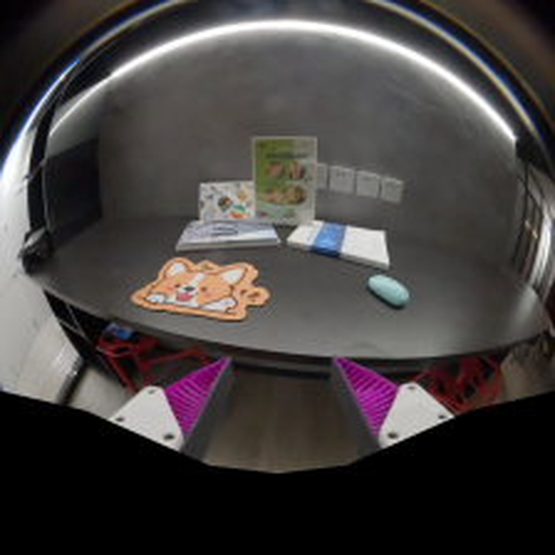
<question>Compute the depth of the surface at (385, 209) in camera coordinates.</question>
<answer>That's 742 millimetres.</answer>
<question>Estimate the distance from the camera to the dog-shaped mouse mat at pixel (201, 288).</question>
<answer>Its depth is about 424 millimetres.</answer>
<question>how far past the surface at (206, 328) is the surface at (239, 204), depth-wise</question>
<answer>Around 429 millimetres deeper.</answer>
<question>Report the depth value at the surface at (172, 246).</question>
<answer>About 600 millimetres.</answer>
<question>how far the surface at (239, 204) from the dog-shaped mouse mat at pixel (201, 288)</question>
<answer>~455 millimetres</answer>
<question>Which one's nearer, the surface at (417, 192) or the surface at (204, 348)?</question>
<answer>Looks like the surface at (204, 348).</answer>
